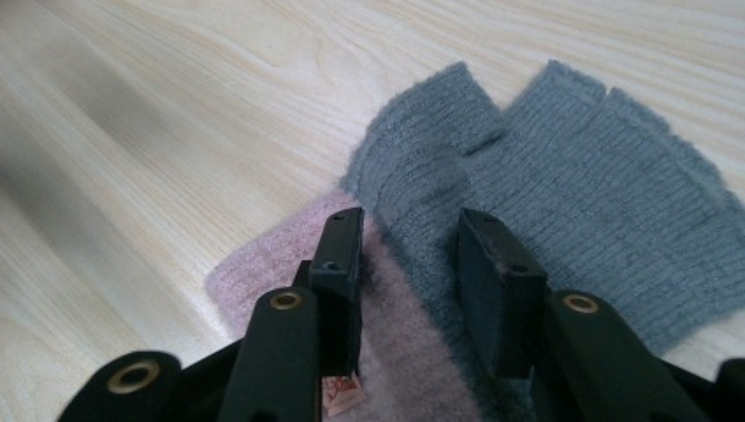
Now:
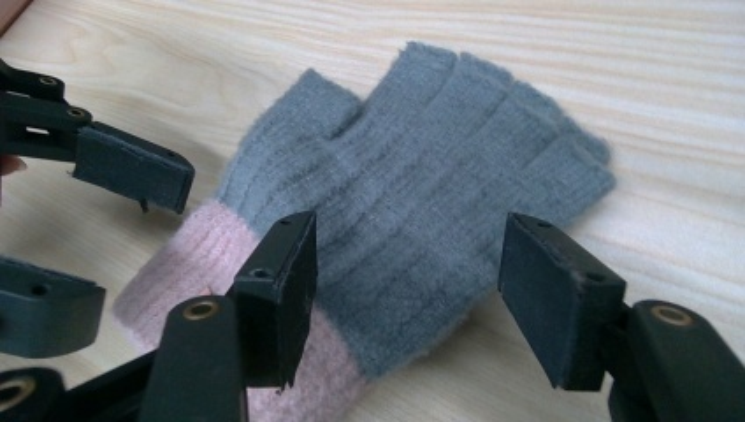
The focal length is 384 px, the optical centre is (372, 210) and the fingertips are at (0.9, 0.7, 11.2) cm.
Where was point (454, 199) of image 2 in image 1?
[593, 260]
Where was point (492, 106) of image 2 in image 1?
[649, 161]
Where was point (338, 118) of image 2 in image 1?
[478, 135]
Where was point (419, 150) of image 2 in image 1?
[558, 193]
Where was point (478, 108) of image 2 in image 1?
[632, 159]
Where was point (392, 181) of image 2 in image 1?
[525, 225]
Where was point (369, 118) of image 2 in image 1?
[505, 142]
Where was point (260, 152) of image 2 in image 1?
[397, 145]
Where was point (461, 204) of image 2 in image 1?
[601, 268]
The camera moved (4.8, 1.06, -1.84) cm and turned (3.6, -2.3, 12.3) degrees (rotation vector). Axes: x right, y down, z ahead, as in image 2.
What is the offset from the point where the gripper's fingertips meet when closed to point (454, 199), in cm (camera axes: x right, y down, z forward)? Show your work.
Match in image 1: (593, 260)
Lens distortion: small
Corrected for the turn = (593, 260) rotated by (-3.6, 2.3, -12.3) degrees = (624, 234)
Parallax in x = 624 - 454 = 170 px
Pixels from centre = 624 - 372 = 252 px
Depth = (focal length * move right - pixels from centre * move ahead) / parallax = (384 * 4.8 - 252 * (-1.84)) / 170 = (1843.2 - (-463.68)) / 170 = 2306.88 / 170 = 13.6 cm
Right of the camera = (x - centre x) * depth / focal length = (454 - 372) * 13.6 / 384 = 2.9 cm
Down from the camera = (y - centre y) * depth / focal length = (199 - 210) * 13.6 / 384 = -0.4 cm
From the fingertips = (right, down, depth) - fingertips = (2.9, -0.4, 13.6) - (0.9, 0.7, 11.2) = (2.0, -1.1, 2.4) cm
Between the fingers? no
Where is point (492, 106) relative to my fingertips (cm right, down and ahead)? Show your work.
Match in image 1: (649, 161)
Lens distortion: small
Corrected for the turn = (649, 161) rotated by (-3.6, 2.3, -12.3) degrees = (655, 124)
Parallax in x = 655 - 492 = 163 px
Pixels from centre = 655 - 372 = 283 px
Depth = (focal length * move right - pixels from centre * move ahead) / parallax = (384 * 4.8 - 283 * (-1.84)) / 163 = (1843.2 - (-520.72)) / 163 = 2363.92 / 163 = 14.5 cm
Right of the camera = (x - centre x) * depth / focal length = (492 - 372) * 14.5 / 384 = 4.5 cm
Down from the camera = (y - centre y) * depth / focal length = (106 - 210) * 14.5 / 384 = -3.9 cm
From the fingertips = (right, down, depth) - fingertips = (4.5, -3.9, 14.5) - (0.9, 0.7, 11.2) = (3.6, -4.6, 3.3) cm
Between the fingers? no
